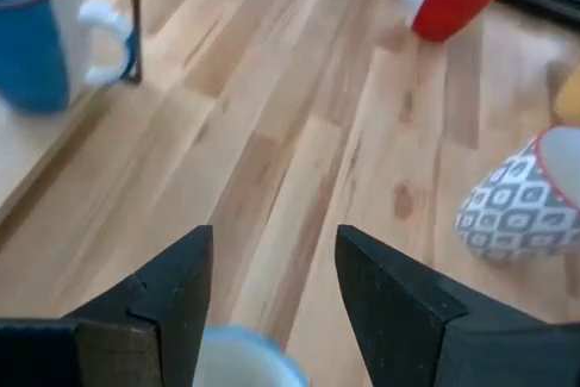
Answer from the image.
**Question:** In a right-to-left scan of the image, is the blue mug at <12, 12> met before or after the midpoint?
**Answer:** after

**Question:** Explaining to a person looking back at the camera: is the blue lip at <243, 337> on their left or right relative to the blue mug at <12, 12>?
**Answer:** left

